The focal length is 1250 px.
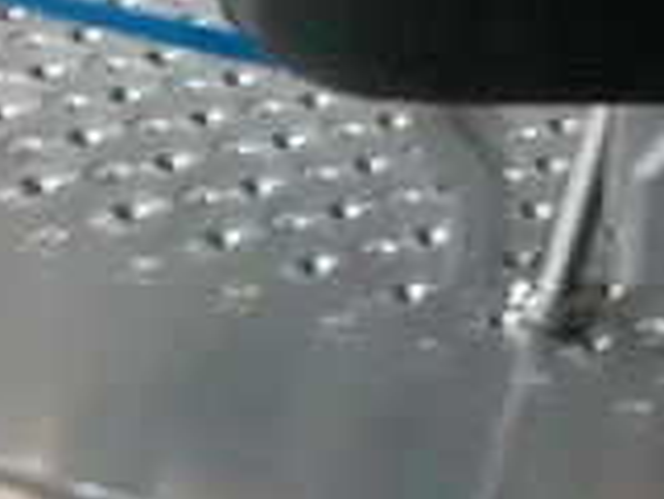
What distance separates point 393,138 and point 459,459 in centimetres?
10.1

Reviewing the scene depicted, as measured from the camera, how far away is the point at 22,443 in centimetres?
21.4

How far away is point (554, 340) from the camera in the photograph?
0.819 ft

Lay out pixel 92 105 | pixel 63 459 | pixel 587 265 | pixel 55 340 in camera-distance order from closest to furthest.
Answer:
pixel 63 459
pixel 55 340
pixel 587 265
pixel 92 105

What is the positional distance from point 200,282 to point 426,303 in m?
0.045

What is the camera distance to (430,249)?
0.267 m

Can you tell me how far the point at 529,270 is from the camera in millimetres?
265

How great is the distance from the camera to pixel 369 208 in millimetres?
276

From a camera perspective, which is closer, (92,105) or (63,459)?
(63,459)

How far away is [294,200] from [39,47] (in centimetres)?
8.2

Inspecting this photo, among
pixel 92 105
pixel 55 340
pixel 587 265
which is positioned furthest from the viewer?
pixel 92 105

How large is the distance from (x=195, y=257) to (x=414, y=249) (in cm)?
4.6

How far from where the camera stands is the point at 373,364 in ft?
0.781

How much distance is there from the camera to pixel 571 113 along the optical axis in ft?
1.041

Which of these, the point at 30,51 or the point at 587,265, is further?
the point at 30,51

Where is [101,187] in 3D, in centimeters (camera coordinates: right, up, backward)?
(-4.8, 1.3, -27.0)

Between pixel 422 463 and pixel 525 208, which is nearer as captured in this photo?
pixel 422 463

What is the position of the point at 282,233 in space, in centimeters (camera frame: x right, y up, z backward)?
(-1.0, 0.4, -27.1)

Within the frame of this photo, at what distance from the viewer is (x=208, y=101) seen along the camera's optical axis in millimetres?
302

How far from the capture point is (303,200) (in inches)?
10.83

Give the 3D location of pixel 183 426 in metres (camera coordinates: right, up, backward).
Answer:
(-0.025, -0.030, -0.221)

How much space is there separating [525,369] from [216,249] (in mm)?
67
